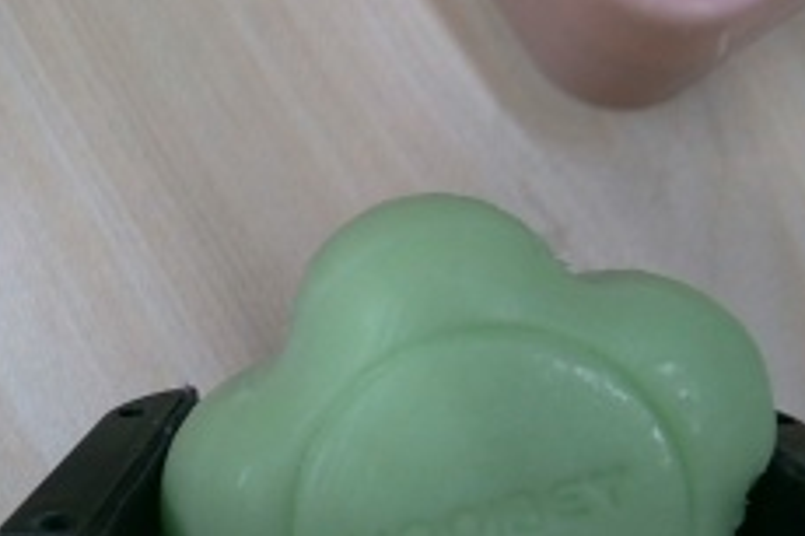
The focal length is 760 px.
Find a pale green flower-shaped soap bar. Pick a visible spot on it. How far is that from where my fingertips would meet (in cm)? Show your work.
Where the fingertips would meet: at (426, 425), depth ≈ 11.2 cm
Pale green flower-shaped soap bar: at (456, 485), depth ≈ 6.8 cm
Ahead = object depth - fingertip depth = 6.8 - 11.2 = -4.4 cm
Right of the fingertips ≈ -0.1 cm
Down from the fingertips ≈ 0.3 cm
Straight-line distance = sqrt(ahead^2 + right^2 + down^2) = sqrt((-4.4)^2 + (-0.1)^2 + 0.3^2) = 4.4 cm
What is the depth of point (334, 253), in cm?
7.4
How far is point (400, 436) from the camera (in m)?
0.068
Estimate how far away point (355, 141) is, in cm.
15.4
